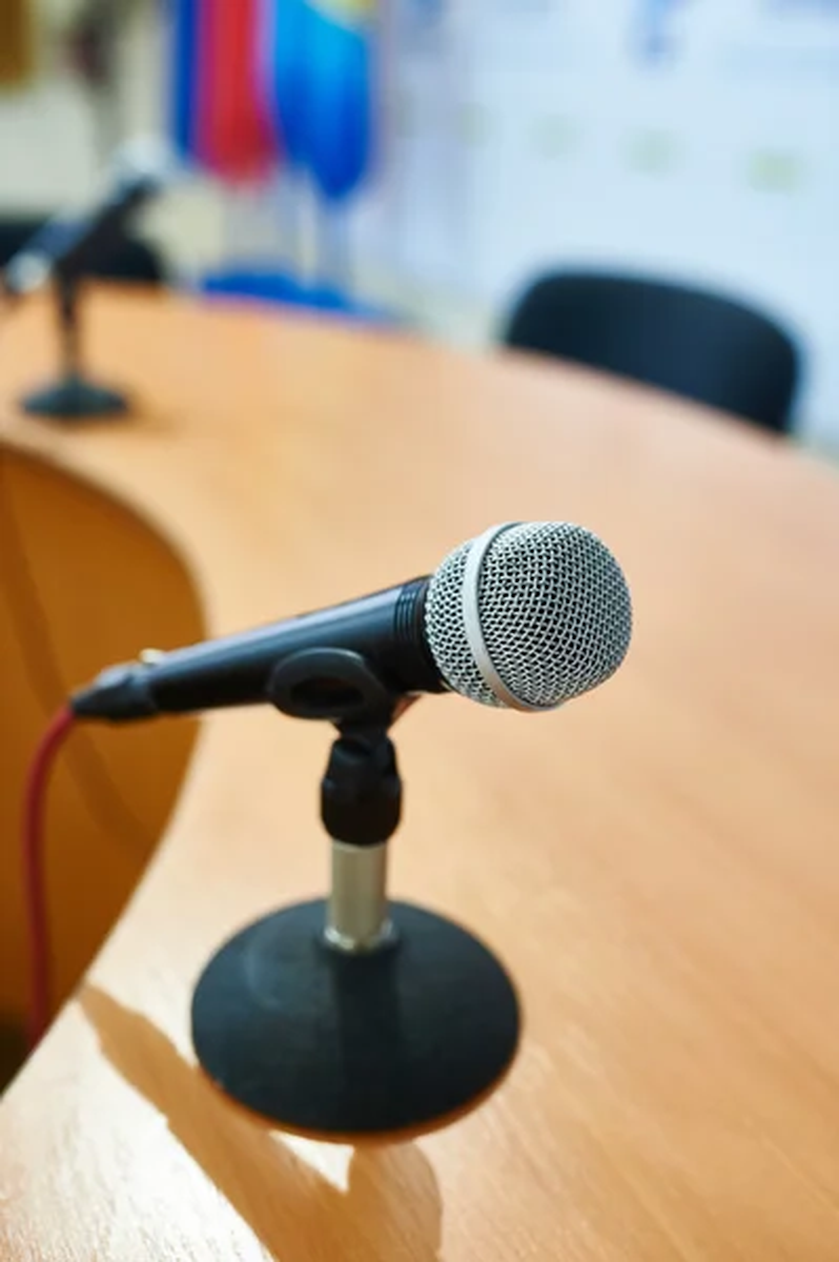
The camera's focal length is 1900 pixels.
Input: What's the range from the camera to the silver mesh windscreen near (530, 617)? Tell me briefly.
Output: The camera is 20.3 in from the silver mesh windscreen near (530, 617).
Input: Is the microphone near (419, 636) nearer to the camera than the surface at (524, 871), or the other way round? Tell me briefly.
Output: Pretty sure it's the microphone near (419, 636).
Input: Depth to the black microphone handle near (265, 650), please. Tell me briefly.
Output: That's 22.7 in.
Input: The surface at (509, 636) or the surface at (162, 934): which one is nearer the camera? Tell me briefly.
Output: That would be the surface at (509, 636).
